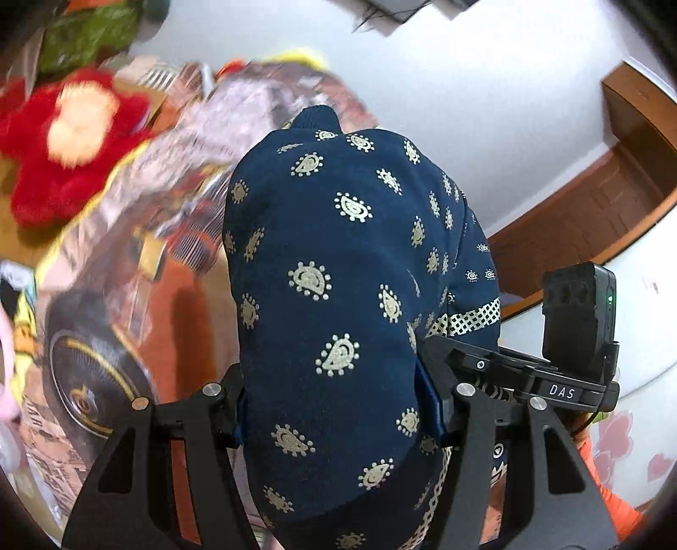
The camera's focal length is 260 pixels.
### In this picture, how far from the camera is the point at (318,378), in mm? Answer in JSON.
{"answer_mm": 73}

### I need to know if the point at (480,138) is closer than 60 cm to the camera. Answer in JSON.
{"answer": false}

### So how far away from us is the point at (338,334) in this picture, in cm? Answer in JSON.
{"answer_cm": 7.8}

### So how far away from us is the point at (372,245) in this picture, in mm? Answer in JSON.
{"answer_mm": 90}

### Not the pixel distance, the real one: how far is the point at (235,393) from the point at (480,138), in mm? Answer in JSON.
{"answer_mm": 1897}

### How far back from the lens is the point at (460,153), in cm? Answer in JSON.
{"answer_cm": 152.3}

